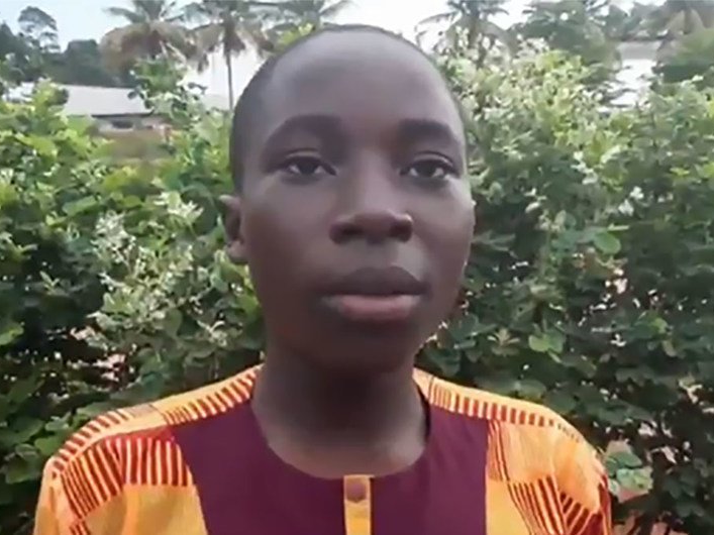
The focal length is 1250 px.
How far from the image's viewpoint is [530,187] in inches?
71.8

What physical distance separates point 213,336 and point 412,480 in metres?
0.86

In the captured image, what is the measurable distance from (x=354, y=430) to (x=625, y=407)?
3.36ft

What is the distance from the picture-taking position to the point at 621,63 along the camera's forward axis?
212cm

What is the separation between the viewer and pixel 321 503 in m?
0.84

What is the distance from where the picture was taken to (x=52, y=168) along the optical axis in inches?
84.1

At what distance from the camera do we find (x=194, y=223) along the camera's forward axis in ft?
5.84

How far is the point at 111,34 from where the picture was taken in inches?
86.3

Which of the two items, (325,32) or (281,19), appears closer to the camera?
(325,32)

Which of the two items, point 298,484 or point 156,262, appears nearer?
point 298,484

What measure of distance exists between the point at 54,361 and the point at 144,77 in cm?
48

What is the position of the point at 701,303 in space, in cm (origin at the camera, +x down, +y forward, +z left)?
(5, 188, -51)

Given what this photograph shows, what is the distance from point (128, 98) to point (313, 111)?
143 cm

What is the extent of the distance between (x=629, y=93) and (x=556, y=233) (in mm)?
376

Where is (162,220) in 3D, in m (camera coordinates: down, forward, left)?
(-0.07, 1.85, 0.29)

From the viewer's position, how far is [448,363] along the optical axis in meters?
1.74

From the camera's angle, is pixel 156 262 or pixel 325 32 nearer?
pixel 325 32

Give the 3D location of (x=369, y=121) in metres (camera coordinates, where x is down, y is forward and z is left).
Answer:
(-0.09, 0.81, -0.01)

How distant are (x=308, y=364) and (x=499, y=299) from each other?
98 centimetres

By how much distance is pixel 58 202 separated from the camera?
6.68ft

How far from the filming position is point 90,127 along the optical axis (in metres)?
2.28
